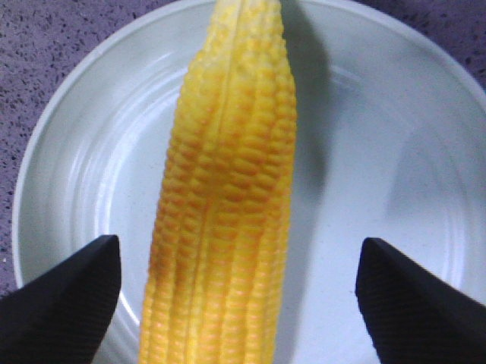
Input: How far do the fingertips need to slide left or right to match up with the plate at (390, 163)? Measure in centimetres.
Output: Just about 5.8 centimetres to the right.
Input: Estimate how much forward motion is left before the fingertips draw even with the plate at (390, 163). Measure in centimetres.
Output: About 3.6 centimetres along the axis.
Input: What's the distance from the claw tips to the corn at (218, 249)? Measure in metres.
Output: It measures 0.011 metres.
